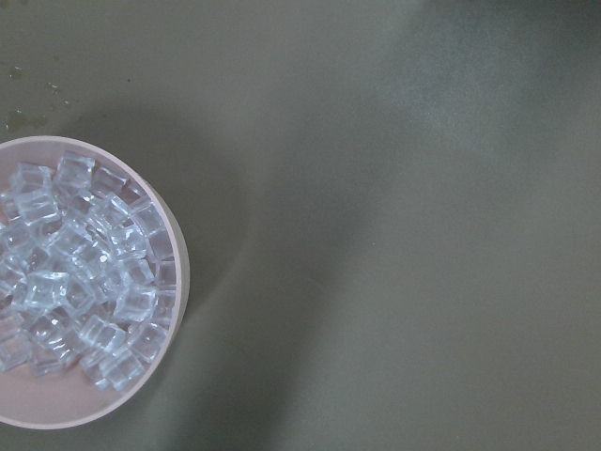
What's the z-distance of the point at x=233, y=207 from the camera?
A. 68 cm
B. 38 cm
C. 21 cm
B

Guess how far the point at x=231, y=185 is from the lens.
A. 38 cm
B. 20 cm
A

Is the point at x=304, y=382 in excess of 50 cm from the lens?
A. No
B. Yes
A

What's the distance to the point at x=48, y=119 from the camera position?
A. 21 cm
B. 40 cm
B

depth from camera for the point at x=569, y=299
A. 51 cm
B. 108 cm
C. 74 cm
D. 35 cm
D

